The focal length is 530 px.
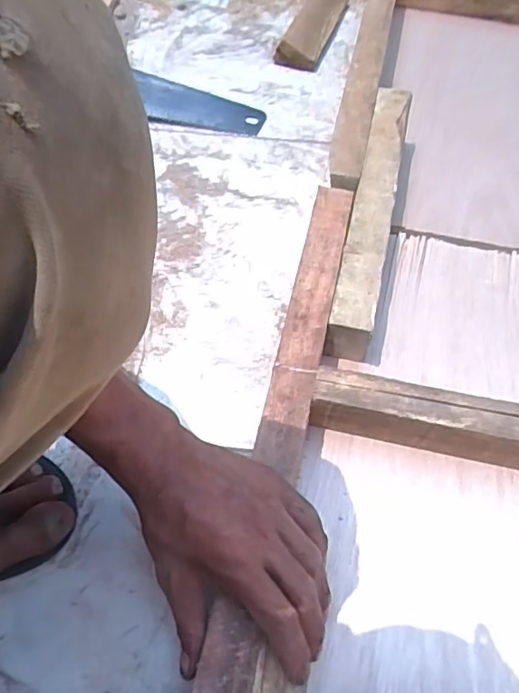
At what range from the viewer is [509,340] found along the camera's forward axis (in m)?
0.497

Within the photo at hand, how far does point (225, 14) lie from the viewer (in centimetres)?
84.1

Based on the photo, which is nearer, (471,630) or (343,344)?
(471,630)

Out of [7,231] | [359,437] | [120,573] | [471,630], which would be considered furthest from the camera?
[359,437]

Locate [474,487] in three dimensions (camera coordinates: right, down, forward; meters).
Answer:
(0.174, 0.114, 0.431)

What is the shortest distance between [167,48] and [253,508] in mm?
716

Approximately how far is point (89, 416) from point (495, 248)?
0.440m

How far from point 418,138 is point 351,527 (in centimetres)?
46.3

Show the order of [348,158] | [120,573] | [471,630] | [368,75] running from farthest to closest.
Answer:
[368,75] → [348,158] → [120,573] → [471,630]

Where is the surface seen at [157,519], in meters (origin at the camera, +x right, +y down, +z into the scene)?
(-0.064, 0.108, 0.333)

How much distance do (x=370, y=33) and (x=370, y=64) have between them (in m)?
0.076

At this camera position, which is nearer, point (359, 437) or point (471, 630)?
point (471, 630)

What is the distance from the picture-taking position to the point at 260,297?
54.4 centimetres

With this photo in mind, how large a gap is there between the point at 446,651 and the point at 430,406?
0.555ft

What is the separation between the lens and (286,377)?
16.39 inches

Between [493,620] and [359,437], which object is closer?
[493,620]

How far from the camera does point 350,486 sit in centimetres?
43.1

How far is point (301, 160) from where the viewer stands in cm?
65.1

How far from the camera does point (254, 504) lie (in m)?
0.333

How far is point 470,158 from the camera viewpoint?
0.627 meters

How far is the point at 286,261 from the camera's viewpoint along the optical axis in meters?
0.565

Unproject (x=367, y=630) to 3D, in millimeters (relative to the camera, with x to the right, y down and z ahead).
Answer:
(76, 200, 374)

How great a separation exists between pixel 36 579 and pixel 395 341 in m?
0.361
